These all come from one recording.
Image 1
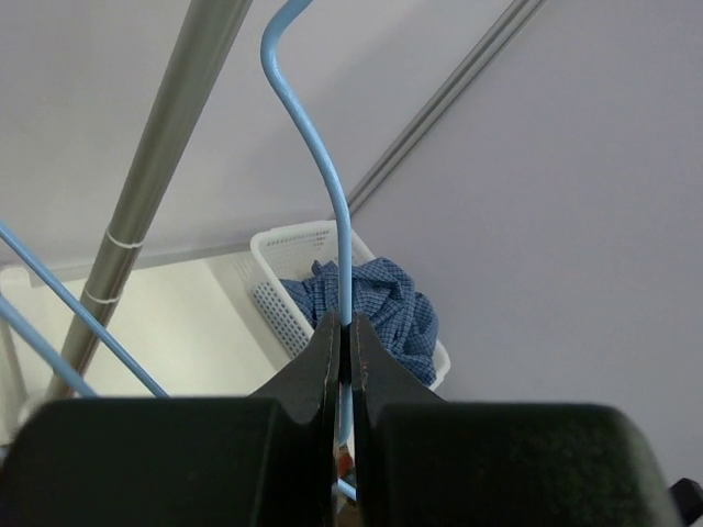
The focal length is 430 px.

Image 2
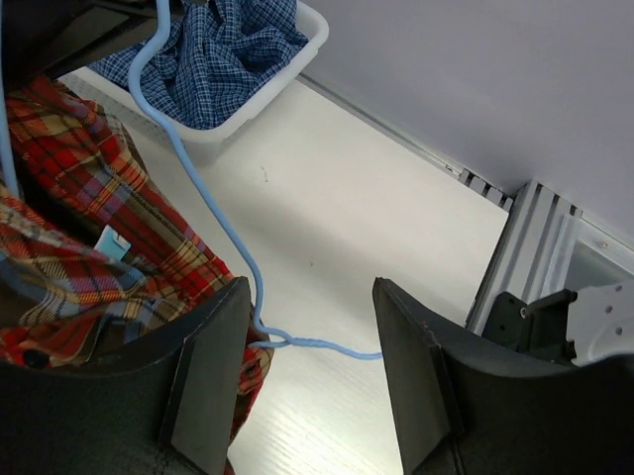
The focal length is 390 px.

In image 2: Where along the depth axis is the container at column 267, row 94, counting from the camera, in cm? 40.8 cm.
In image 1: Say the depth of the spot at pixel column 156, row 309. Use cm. 60.0 cm.
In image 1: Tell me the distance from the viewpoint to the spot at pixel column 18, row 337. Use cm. 45.5 cm.
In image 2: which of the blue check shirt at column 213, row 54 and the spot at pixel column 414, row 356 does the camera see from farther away The blue check shirt at column 213, row 54.
